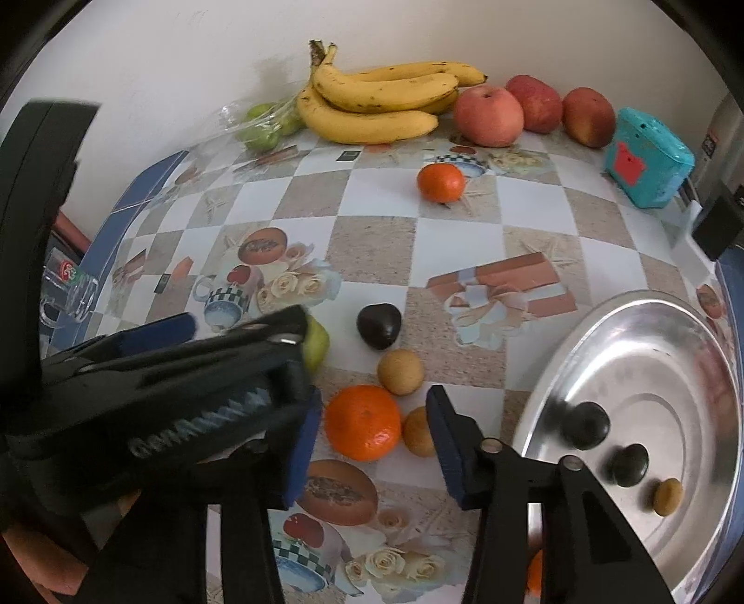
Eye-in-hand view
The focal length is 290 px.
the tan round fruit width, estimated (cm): 2.6
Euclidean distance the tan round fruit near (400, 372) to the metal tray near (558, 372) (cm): 8.3
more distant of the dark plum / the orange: dark plum
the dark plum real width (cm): 2.6
